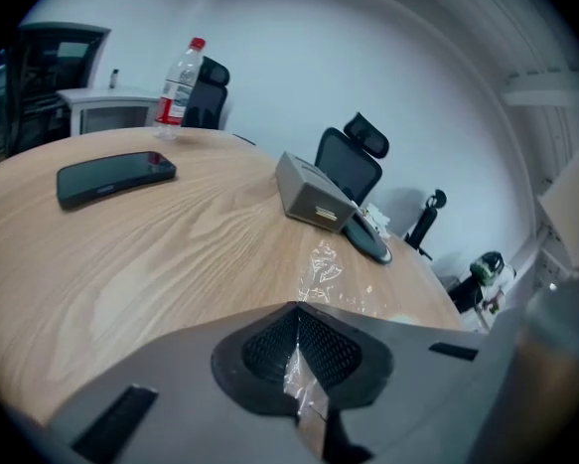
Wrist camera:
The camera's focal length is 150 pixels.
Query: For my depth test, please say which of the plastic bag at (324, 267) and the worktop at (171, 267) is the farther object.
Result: The plastic bag is deeper.
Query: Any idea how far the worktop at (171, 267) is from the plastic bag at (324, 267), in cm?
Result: approx 16.9 centimeters
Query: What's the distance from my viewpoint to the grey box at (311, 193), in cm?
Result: The depth is 22.4 centimeters.
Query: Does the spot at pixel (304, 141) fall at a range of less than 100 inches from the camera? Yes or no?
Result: yes
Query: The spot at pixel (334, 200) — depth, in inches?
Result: Somewhere near 9.4 inches.
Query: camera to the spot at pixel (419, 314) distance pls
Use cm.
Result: About 21.6 centimeters.
